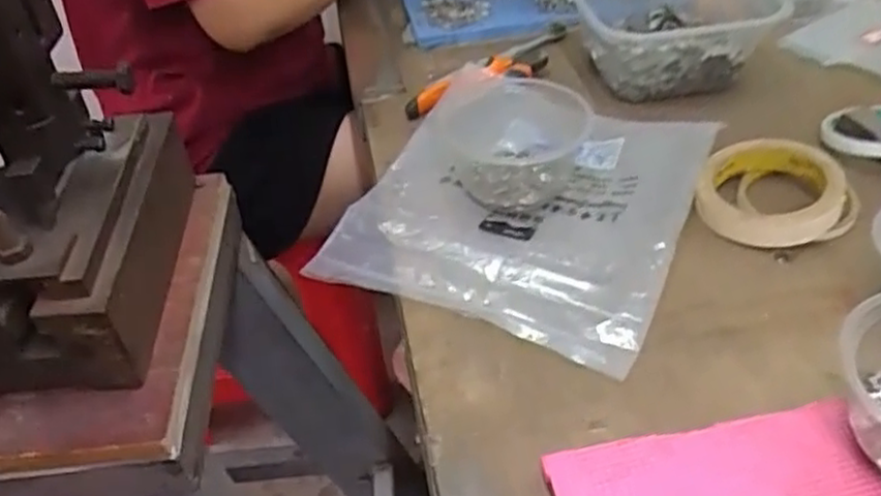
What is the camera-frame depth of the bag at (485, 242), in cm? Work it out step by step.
Opposite edges: (342, 215), (653, 319)
Physical size parallel to the image plane ~ 25.0 cm
Apparent size = sqrt((653 - 342)**2 + (319 - 215)**2) = 328 px
Focal length ~ 770 px
Depth = focal length * physical size / apparent size = 770 * 25.0 / 328 = 58.7 cm
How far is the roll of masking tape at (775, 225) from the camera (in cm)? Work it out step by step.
Opposite edges: (694, 194), (847, 195)
Physical size parallel to the image plane ~ 11.2 cm
Apparent size = sqrt((847 - 694)**2 + (195 - 194)**2) = 153 px
Depth = focal length * physical size / apparent size = 770 * 11.2 / 153 = 56.4 cm
